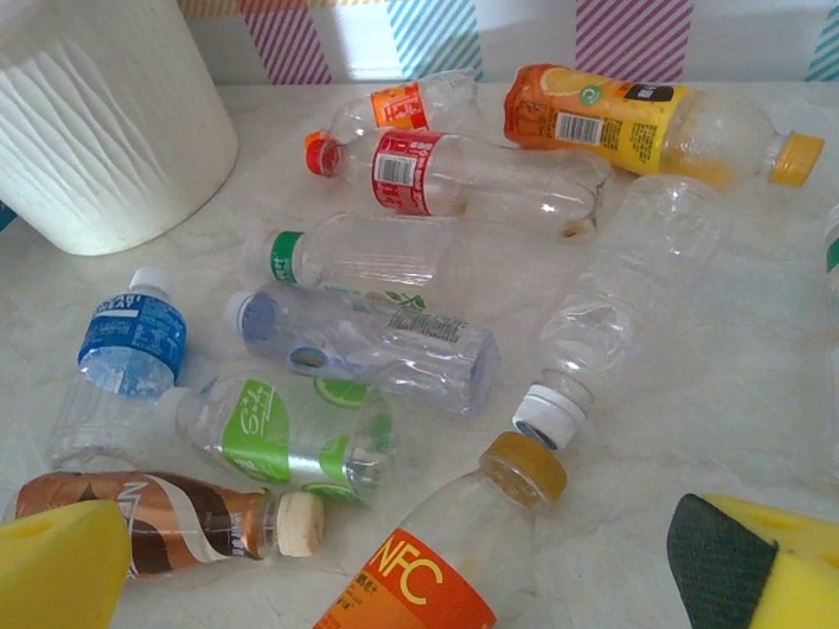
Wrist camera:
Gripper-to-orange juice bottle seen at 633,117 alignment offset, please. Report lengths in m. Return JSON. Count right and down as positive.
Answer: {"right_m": 0.159, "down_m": -0.034}
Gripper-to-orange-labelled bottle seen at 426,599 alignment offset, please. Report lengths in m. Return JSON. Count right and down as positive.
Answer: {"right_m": 0.013, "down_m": 0.122}
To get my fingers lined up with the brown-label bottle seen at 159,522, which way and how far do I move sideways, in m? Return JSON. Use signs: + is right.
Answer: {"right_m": -0.119}
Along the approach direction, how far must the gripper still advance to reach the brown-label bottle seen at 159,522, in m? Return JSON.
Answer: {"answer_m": 0.133}
